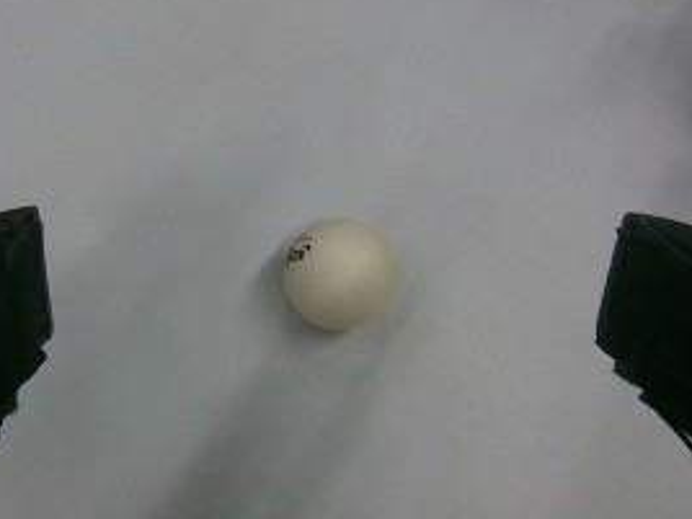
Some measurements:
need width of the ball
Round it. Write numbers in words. Four centimetres
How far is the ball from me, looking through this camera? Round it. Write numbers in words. Nineteen centimetres
